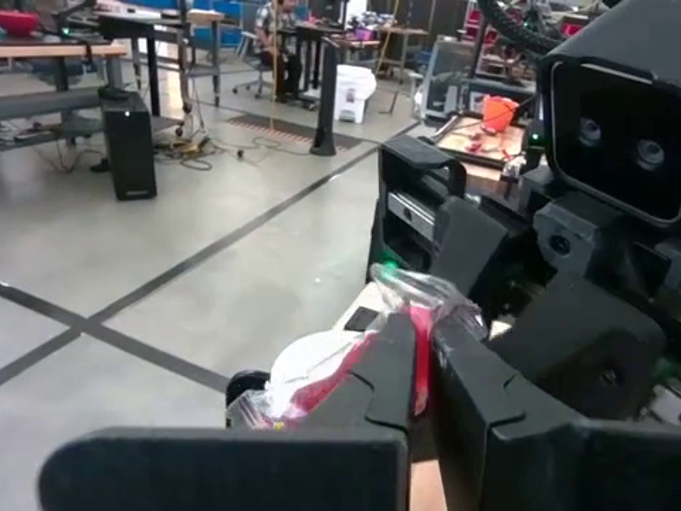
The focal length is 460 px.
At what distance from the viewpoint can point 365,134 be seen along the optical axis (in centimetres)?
507.9

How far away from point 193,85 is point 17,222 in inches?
125.61

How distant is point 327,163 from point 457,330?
162.78 inches

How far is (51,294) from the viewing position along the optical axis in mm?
2154

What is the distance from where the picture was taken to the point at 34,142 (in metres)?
3.085

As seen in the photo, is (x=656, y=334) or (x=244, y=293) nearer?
(x=656, y=334)

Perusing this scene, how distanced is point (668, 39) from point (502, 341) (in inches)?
3.37

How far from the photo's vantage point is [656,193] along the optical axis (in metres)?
0.117

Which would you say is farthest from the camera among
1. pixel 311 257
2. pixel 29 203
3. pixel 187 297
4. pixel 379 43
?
pixel 379 43

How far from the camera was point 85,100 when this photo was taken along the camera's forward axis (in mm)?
3114

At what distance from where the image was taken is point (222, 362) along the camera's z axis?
185.5 centimetres

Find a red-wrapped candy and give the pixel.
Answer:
[420, 349]

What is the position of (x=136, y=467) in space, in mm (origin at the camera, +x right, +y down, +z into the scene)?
(-16, 16, 36)

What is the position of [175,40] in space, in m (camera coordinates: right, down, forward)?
(-1.409, -1.846, 4.068)

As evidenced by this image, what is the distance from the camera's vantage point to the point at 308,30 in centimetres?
490.9

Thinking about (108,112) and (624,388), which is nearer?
(624,388)

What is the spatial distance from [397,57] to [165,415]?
5.017 meters

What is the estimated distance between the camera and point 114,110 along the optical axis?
9.437 feet
